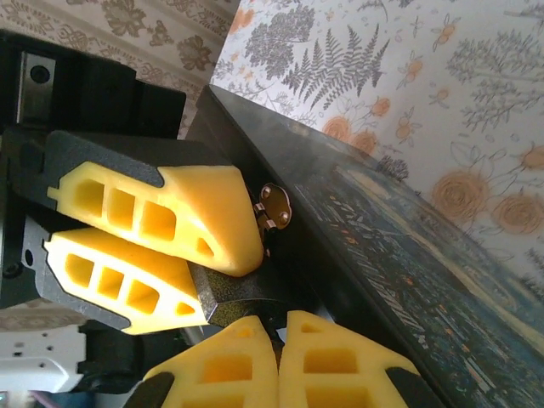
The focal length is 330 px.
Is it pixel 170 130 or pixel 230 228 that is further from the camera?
pixel 170 130

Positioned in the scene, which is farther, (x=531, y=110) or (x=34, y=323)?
(x=34, y=323)

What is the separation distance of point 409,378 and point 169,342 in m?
0.493

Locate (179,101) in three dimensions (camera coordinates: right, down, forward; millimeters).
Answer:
(-43, -47, 151)

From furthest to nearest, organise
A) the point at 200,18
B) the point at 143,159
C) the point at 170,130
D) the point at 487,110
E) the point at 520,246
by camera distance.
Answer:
the point at 200,18 → the point at 487,110 → the point at 520,246 → the point at 170,130 → the point at 143,159

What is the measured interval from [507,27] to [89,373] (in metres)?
0.531

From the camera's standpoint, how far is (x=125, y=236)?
10.2 cm

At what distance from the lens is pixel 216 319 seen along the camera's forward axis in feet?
0.299

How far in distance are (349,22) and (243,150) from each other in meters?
0.309

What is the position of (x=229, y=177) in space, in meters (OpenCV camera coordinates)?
(-0.015, -0.009, 0.112)

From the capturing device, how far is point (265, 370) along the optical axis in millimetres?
63

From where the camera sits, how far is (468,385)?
0.078m

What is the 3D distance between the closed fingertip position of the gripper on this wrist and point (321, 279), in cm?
2.0

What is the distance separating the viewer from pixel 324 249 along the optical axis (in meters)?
0.103

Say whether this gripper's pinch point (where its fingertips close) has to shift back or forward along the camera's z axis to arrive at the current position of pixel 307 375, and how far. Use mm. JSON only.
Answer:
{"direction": "back", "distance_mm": 32}

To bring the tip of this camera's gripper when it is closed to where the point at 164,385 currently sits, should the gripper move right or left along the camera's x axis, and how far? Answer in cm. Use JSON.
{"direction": "left", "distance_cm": 2.1}

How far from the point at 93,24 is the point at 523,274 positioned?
2.218ft

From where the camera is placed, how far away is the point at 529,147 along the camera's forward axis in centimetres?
22.2

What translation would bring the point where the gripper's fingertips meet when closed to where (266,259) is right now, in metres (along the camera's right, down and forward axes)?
(-0.004, -0.017, 0.020)

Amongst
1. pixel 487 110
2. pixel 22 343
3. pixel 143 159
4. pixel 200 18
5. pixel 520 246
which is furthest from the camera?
pixel 200 18

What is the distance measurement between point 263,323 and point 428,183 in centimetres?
22.9

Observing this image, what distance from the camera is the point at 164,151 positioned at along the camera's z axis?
0.110 meters

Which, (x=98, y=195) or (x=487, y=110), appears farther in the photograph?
(x=487, y=110)

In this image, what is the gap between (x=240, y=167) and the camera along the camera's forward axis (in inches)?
5.72

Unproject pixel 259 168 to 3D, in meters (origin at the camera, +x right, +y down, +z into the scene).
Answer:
(-0.006, -0.014, 0.134)

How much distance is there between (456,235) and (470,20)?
7.16 inches

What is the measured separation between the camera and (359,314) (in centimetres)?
9.1
